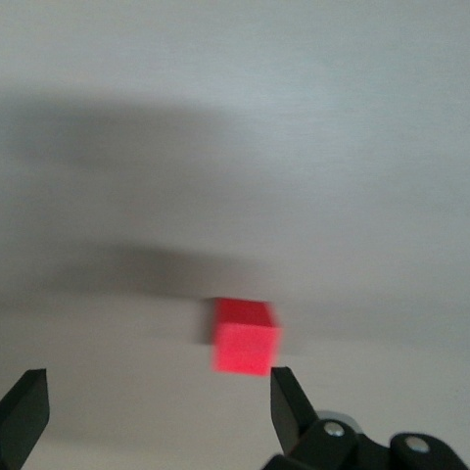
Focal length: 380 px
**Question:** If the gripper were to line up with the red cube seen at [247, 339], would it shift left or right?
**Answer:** right

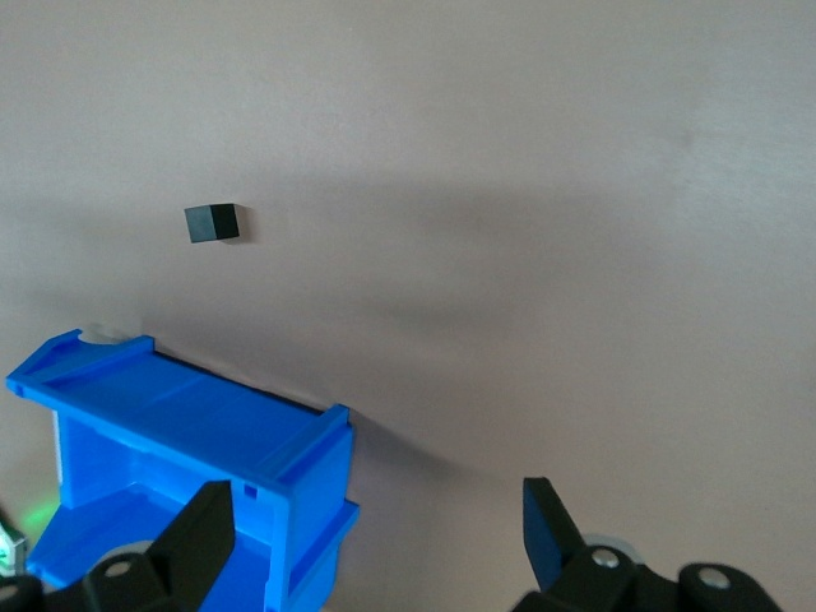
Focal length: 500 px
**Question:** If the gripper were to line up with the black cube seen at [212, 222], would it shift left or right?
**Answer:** left

